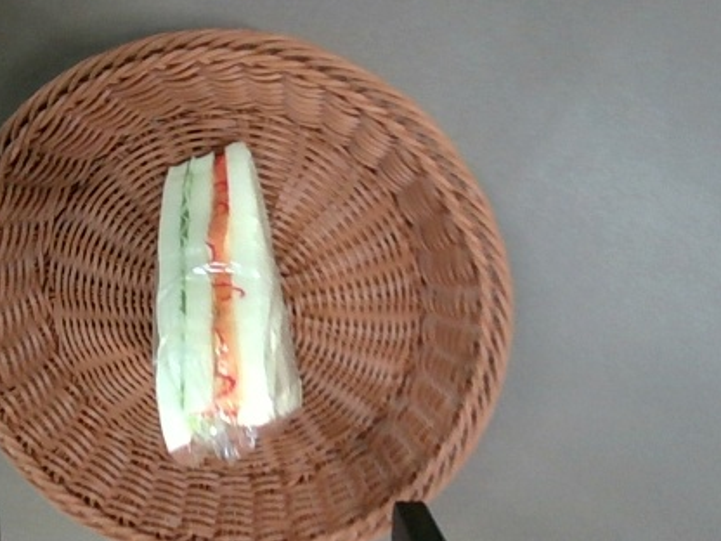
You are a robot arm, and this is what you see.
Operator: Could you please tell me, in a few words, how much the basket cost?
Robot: Sorry, I can't tell its price.
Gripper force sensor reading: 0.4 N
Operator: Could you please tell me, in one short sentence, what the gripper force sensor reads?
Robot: The gripper force sensor reads 0.4 N.
Operator: camera distance: the surface at (456,137) less than the surface at (673,491)? (yes/no)
Robot: Yes
Operator: Determine whether the sandwich @ (224,309) or the basket @ (423,260) is closer to the camera.
Robot: The sandwich
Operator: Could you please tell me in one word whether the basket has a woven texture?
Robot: Yes
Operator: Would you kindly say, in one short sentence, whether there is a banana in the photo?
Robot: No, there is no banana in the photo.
